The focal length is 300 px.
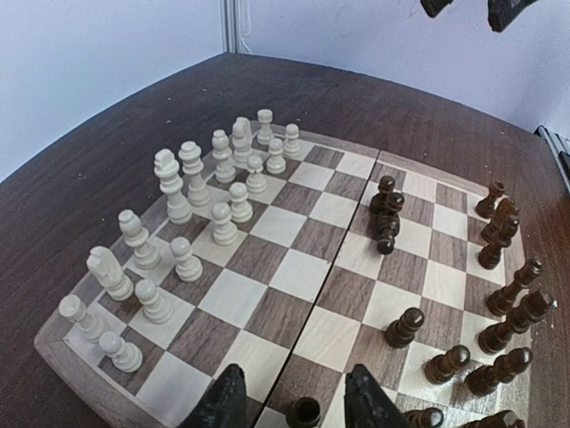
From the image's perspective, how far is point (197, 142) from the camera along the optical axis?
32.5cm

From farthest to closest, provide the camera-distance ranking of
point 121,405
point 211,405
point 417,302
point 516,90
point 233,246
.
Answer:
1. point 516,90
2. point 233,246
3. point 417,302
4. point 121,405
5. point 211,405

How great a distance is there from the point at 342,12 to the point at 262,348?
61.6 centimetres

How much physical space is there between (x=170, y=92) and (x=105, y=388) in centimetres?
45.4

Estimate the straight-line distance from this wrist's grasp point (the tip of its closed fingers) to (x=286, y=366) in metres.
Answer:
0.047

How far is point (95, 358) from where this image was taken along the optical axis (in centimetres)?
13.0

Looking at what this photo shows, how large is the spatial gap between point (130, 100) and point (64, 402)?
45.6cm

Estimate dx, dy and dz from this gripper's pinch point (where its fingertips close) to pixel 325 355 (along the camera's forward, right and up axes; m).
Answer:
(0.048, 0.015, -0.014)

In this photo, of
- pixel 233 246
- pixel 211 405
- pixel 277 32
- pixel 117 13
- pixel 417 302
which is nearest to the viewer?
pixel 211 405

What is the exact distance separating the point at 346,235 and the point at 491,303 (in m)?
0.107

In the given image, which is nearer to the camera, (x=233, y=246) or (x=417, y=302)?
(x=417, y=302)

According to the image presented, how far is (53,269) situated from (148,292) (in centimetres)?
14.3

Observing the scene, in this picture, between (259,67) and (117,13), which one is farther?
(259,67)

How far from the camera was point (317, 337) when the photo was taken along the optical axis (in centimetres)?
14.8

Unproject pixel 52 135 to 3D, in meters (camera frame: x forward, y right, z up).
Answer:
(0.360, -0.382, 0.139)

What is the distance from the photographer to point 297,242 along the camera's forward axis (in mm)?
193

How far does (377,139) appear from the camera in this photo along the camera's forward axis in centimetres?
33.7

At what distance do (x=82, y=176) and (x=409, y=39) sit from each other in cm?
58.6

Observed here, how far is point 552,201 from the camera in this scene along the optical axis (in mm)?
279

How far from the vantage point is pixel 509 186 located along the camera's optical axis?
0.951 feet

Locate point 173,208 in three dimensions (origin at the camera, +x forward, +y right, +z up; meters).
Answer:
(0.193, -0.081, 0.010)

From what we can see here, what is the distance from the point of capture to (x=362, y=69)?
562mm

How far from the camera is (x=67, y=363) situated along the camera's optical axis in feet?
0.411

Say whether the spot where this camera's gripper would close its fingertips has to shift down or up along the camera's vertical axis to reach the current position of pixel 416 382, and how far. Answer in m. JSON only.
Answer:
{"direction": "down", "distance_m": 0.028}

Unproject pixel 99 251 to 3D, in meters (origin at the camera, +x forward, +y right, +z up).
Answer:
(0.135, -0.102, -0.015)

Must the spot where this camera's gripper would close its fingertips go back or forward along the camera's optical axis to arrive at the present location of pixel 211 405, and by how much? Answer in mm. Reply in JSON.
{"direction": "back", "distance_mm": 26}
